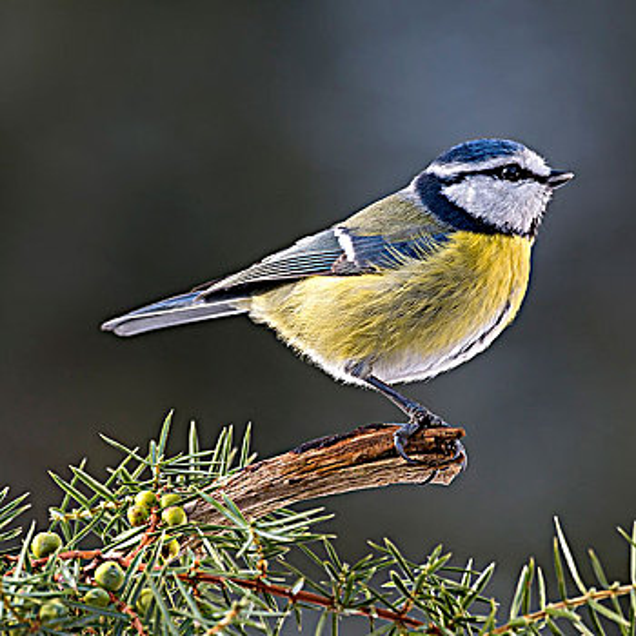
Input: Report the longest visible dimension of the blue tit. A rough figure will do. Don't use digits.
Output: One hundred thirteen millimetres
Input: Estimate the blue tit's real width, not how big it looks in the image. A rough figure will do. Don't use digits.
Output: Fifty-three millimetres
Input: How far does the camera sit from the blue tit? A rough figure will do. Don't use digits.
Output: Three hundred fifty-four millimetres
